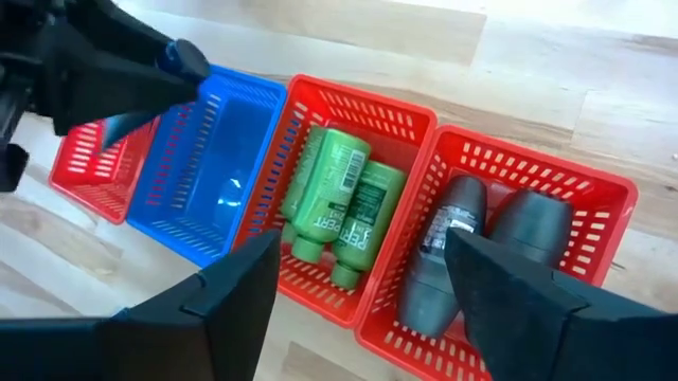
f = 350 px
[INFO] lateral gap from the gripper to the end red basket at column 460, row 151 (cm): right 7.4
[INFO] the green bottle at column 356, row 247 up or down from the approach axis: down
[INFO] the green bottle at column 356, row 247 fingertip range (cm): 15.0
